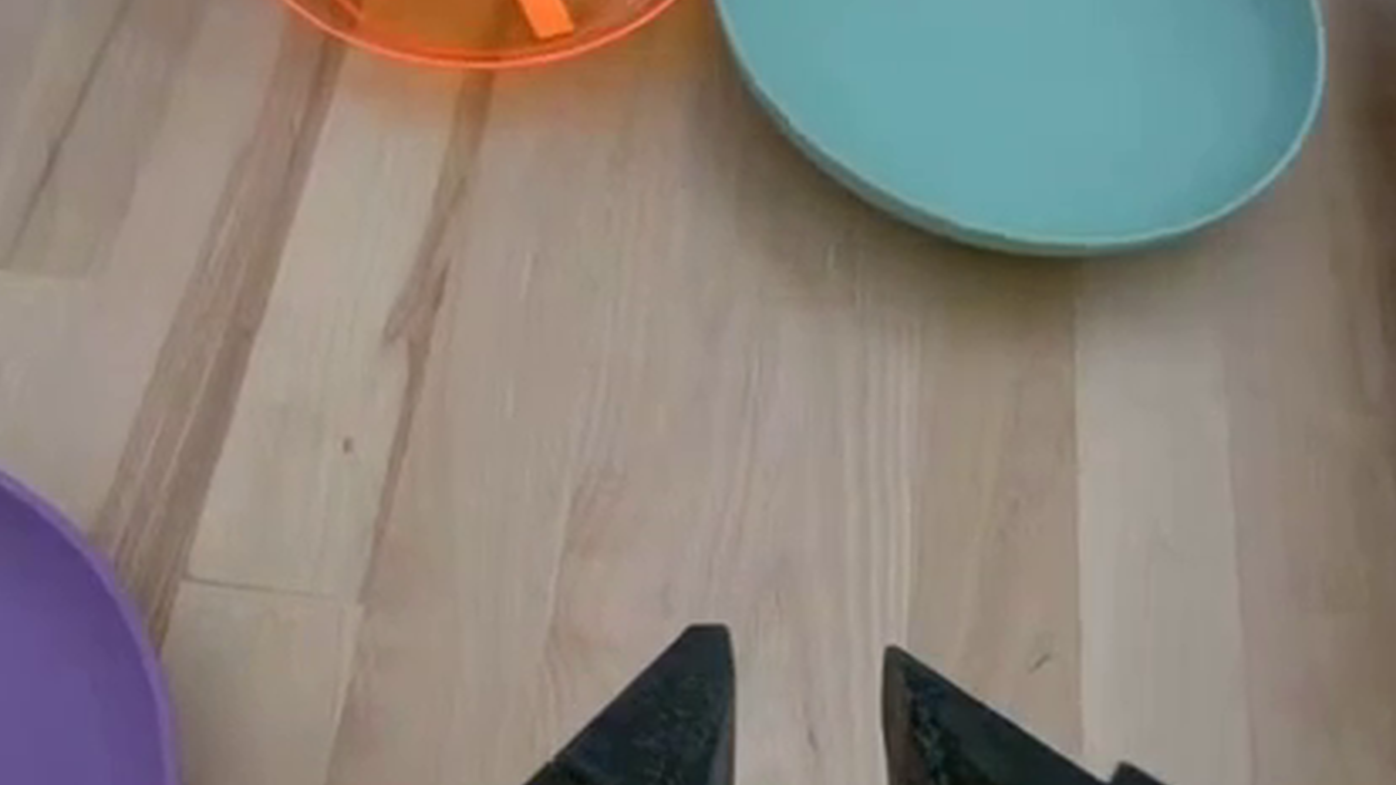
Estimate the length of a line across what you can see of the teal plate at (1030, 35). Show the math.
Physical size ≈ 18.4 cm
Opposite edges: (736, 58), (1323, 58)
Size in pixels = 1323 - 736 = 587 px
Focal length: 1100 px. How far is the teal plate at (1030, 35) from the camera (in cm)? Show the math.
Depth = focal length × physical size / size in pixels = 1100 × 18.4 / 587 = 34.5 cm
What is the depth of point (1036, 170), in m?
0.340
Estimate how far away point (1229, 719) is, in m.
0.287
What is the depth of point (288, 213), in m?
0.316
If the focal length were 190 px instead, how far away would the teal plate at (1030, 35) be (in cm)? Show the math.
Depth = focal length × physical size / size in pixels = 190 × 18.4 / 587 = 6.0 cm
